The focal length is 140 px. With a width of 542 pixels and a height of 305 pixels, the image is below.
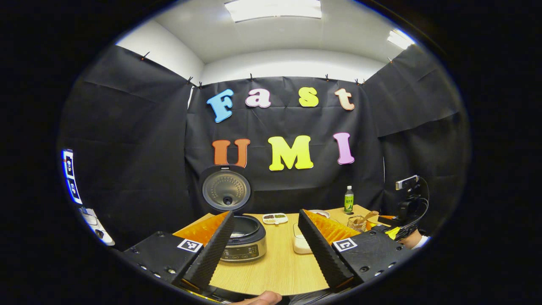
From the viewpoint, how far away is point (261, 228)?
42.8 centimetres

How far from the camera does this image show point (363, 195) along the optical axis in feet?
3.25

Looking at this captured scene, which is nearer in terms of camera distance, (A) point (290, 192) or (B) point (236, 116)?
(A) point (290, 192)

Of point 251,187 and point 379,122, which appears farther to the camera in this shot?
point 379,122

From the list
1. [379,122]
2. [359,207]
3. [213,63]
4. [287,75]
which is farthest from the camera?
[213,63]

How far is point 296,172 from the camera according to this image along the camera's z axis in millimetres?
1075

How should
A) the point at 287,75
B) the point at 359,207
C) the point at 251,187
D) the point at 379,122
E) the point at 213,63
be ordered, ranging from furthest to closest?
the point at 213,63 > the point at 287,75 > the point at 379,122 > the point at 359,207 > the point at 251,187

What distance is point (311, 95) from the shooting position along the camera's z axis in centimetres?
116.0

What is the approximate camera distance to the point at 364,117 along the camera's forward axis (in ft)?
3.59

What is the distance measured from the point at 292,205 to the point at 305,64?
218.5 cm

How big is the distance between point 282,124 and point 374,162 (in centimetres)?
98.0

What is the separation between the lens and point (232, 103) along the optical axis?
3.834ft

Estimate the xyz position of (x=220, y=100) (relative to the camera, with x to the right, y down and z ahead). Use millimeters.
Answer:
(-495, -592, 1163)

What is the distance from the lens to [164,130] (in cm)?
85.3

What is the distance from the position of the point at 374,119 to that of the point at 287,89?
0.96 m

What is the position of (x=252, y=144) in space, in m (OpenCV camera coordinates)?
(-0.155, -0.092, 1.120)

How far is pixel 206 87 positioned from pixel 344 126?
1.48 metres

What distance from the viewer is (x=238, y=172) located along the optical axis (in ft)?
1.73

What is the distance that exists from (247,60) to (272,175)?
84.98 inches

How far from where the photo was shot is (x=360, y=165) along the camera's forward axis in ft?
3.41

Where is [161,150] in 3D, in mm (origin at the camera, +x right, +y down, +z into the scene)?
(-875, -30, 824)

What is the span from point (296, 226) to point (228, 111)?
1.18 meters

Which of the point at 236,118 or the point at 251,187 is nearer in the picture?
the point at 251,187
